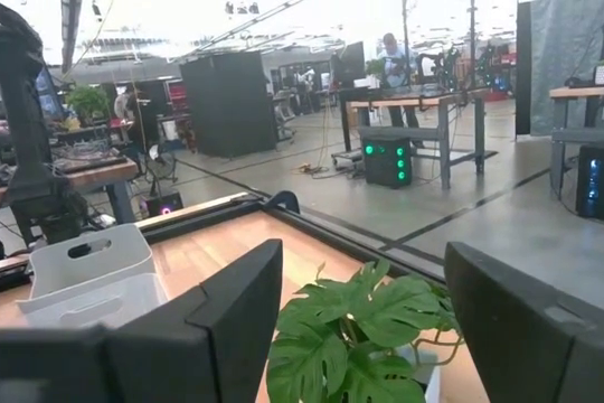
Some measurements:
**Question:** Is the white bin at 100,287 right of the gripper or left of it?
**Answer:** Left.

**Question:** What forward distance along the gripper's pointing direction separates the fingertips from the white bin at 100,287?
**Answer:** 23.6 centimetres.

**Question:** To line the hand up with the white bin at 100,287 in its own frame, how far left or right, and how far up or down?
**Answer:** 26.0 centimetres left; 16.9 centimetres down.

